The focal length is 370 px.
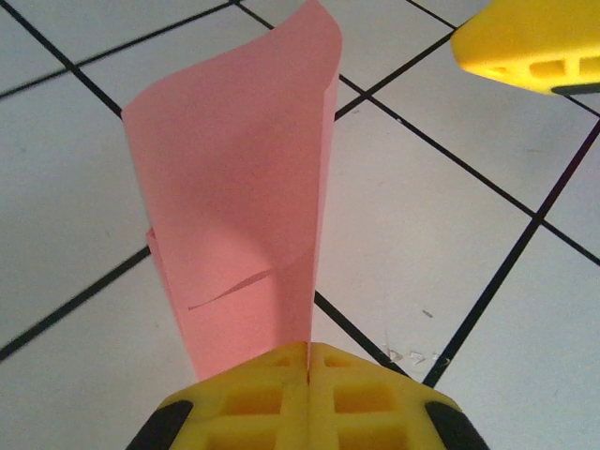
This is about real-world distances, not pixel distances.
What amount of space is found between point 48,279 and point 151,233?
35 millimetres

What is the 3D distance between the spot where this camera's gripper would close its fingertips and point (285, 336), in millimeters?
31

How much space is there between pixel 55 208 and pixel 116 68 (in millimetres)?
79

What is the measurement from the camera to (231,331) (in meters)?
0.122

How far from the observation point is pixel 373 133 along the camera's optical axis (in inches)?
7.00

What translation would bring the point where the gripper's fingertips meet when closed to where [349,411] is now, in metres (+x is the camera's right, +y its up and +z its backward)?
(0.009, -0.002, 0.020)

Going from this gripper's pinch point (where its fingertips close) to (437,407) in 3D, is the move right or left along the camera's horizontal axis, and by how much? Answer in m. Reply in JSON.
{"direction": "right", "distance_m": 0.022}

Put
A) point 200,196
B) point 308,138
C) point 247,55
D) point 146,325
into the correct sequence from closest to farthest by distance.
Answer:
point 146,325 → point 200,196 → point 308,138 → point 247,55

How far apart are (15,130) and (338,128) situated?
137mm

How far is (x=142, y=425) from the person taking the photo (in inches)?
4.13

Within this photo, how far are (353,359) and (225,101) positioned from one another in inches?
5.13

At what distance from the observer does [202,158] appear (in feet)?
0.493

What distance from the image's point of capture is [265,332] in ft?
0.406

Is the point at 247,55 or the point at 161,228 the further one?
the point at 247,55

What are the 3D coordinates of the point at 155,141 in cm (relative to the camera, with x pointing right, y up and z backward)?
(-6.0, 3.6, -15.4)

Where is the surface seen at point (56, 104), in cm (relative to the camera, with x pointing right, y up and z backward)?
(-10.4, 5.3, -15.8)

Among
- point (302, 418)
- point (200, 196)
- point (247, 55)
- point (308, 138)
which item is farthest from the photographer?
point (247, 55)

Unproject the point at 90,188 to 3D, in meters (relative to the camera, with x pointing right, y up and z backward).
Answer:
(-0.079, 0.015, -0.141)

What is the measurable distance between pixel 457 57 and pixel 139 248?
13.3 cm

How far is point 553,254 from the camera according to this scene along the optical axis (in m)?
0.157

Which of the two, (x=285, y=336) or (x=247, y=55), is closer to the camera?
(x=285, y=336)

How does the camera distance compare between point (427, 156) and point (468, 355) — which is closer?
point (468, 355)

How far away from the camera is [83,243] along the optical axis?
0.425 feet

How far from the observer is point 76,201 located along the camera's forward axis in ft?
0.450

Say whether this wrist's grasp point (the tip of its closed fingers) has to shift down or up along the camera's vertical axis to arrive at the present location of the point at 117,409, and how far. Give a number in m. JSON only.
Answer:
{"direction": "down", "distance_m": 0.018}

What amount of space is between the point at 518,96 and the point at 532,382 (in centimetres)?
16.0

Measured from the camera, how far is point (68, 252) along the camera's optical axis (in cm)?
12.7
